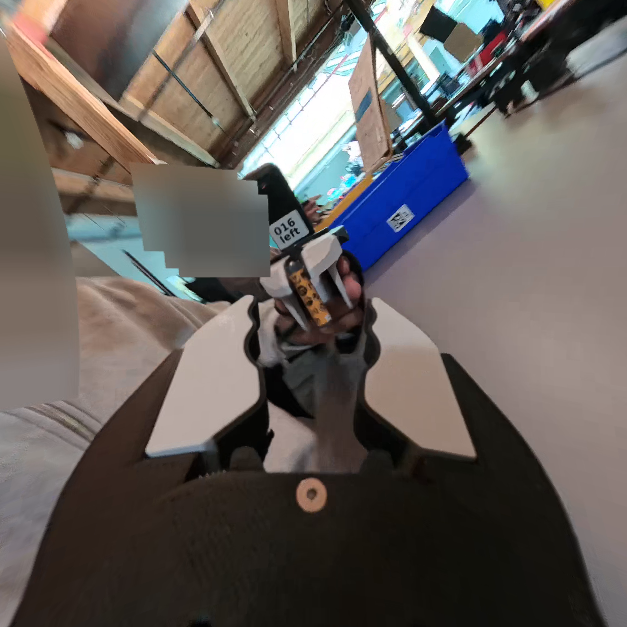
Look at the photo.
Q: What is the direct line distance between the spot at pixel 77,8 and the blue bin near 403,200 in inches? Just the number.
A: 105.2
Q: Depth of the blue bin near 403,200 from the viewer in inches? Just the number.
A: 18.6
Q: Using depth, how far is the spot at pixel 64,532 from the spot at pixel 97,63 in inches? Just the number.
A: 110.4
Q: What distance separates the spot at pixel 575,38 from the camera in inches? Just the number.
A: 56.2
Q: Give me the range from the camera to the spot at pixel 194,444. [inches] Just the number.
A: 2.5
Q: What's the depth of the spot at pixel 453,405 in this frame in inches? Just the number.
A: 2.9
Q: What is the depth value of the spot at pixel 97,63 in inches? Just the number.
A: 69.4
